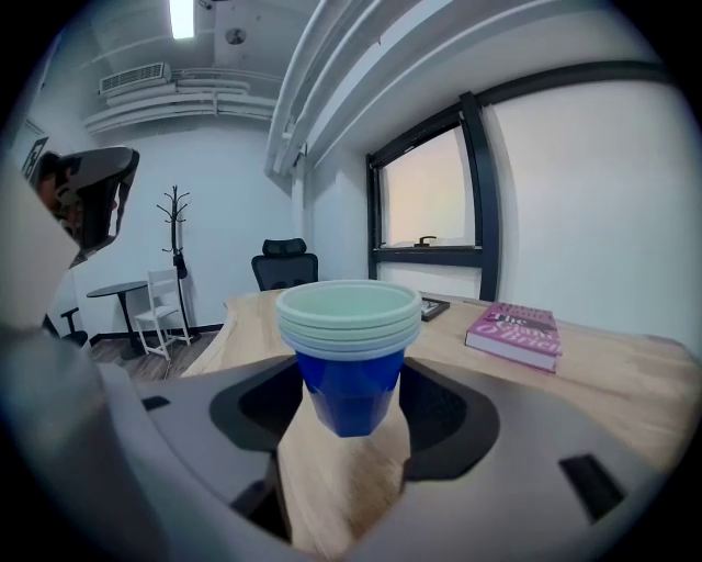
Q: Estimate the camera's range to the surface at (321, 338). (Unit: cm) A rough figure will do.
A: approx. 6 cm
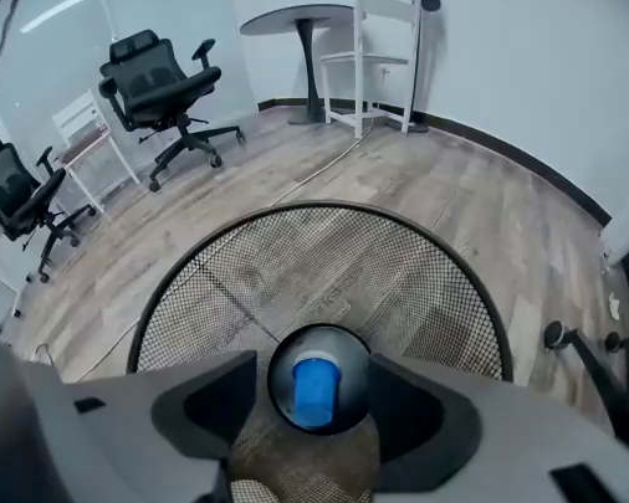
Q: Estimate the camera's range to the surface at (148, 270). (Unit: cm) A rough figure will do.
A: approx. 48 cm
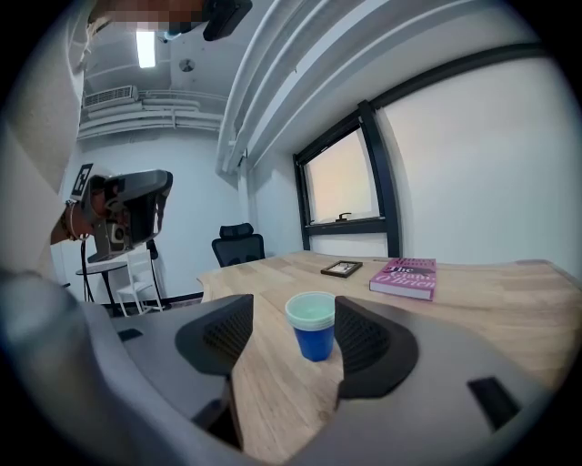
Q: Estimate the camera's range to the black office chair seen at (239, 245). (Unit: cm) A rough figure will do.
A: approx. 133 cm
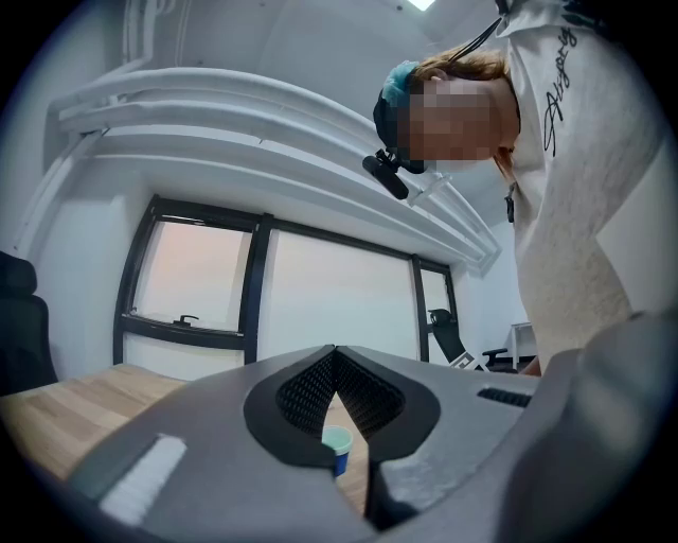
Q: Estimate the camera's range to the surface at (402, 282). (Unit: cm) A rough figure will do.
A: approx. 171 cm
